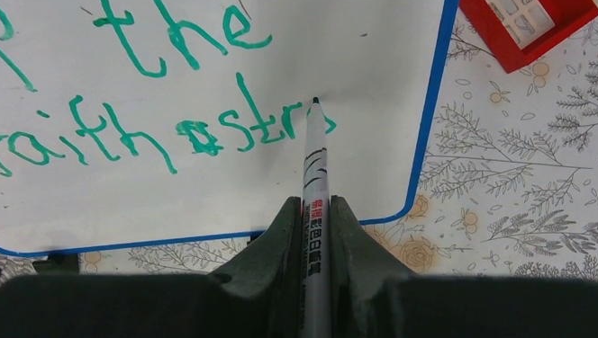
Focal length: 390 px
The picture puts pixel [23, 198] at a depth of 243 millimeters.
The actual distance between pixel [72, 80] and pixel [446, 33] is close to 167 millimeters.
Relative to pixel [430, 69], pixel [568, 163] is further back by 116 millimeters.
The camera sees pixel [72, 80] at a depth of 176 millimeters.
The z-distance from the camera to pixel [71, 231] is 273 millimeters.
